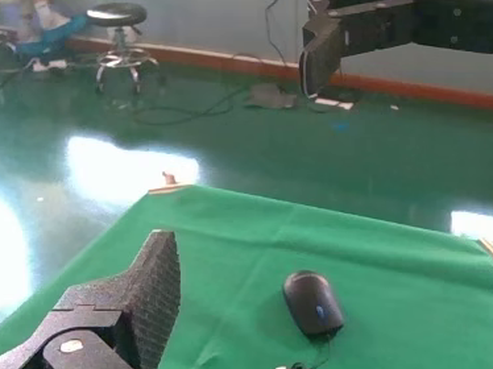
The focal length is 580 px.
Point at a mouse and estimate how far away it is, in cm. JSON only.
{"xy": [306, 289], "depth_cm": 72.0}
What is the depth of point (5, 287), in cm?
212.0
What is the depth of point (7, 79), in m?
3.690
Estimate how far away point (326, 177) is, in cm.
282.1
